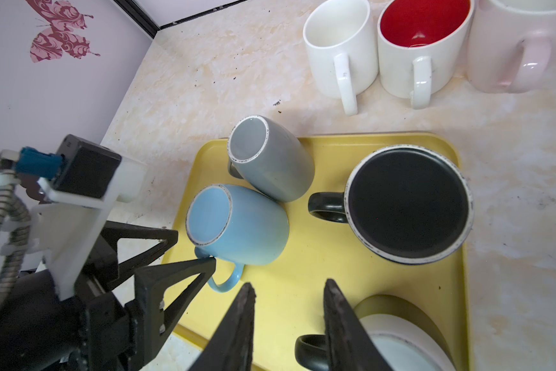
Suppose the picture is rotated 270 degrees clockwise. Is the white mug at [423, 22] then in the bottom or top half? top
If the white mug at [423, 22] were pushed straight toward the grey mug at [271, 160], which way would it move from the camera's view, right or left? left
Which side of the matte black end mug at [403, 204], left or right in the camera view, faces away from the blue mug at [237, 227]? right
